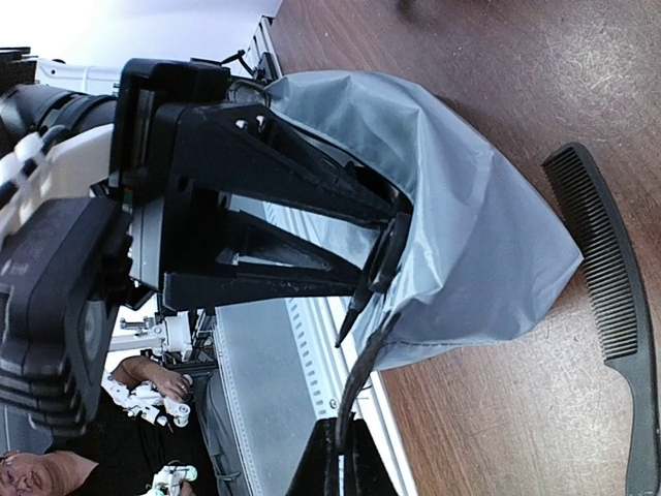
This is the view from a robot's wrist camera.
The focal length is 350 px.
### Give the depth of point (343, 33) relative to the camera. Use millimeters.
~313 mm

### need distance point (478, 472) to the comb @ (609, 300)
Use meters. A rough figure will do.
~0.14 m

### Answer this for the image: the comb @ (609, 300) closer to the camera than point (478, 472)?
yep

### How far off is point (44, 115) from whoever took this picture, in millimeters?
~117 mm

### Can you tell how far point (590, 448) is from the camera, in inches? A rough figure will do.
~5 in

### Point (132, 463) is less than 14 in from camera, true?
nope

